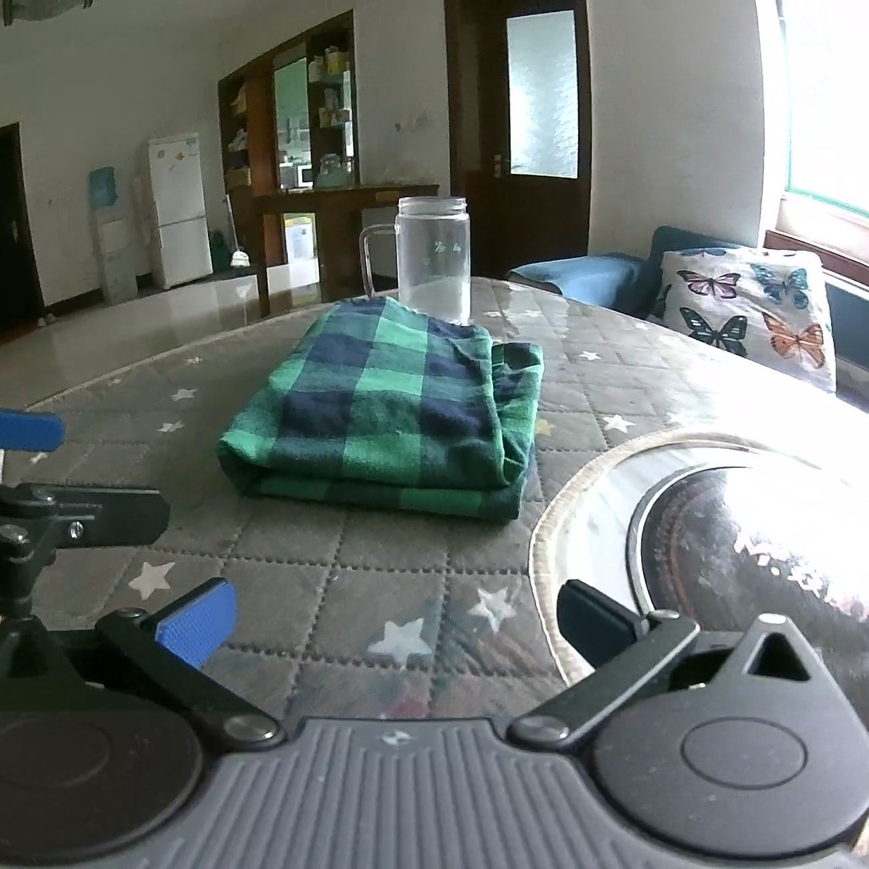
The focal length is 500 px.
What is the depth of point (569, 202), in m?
2.123
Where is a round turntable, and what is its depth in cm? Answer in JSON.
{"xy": [720, 529], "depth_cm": 24.3}
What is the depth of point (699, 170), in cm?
141.6
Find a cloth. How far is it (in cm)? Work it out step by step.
Pixel: (397, 408)
Edges: (261, 390), (535, 419)
Apparent size = √((535 - 261)² + (419 - 390)²) = 276 px
Real size ≈ 17.0 cm
Depth = focal length × real size / apparent size = 500 × 17.0 / 276 = 30.8 cm
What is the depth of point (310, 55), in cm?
272.3
